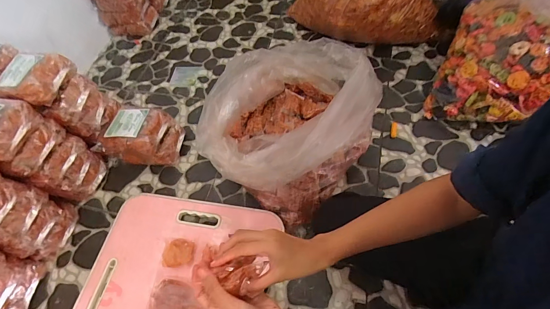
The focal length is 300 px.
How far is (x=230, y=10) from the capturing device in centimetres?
109.5

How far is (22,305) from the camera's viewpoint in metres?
0.627

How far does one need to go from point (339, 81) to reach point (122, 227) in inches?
24.13

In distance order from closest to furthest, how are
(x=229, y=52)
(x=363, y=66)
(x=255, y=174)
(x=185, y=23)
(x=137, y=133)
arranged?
(x=255, y=174)
(x=363, y=66)
(x=137, y=133)
(x=229, y=52)
(x=185, y=23)

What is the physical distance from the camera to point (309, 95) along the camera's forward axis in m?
0.780

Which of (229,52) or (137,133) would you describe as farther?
(229,52)

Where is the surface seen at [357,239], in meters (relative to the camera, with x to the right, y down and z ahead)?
(0.109, 0.111, 0.395)

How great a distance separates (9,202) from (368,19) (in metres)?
0.884

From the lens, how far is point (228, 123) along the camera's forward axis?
63.0 cm

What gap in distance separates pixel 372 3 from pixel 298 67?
0.792ft

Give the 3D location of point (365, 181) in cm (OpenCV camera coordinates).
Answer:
(21.2, 6.4, 70.4)

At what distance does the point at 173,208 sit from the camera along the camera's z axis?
0.688 m

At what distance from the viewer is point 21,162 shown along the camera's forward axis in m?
0.596

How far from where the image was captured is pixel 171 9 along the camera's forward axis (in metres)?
1.139

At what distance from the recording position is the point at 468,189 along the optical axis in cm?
34.8

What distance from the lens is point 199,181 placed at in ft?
2.533

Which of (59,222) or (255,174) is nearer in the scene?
(255,174)

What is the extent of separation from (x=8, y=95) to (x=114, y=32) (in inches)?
21.40

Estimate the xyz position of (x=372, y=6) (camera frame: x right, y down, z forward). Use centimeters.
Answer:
(24.0, -36.3, 73.9)

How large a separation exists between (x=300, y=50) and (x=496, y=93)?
1.418 feet

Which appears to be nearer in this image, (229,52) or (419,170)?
(419,170)

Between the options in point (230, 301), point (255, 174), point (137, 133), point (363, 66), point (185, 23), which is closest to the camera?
point (230, 301)

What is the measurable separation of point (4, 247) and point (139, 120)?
366 mm
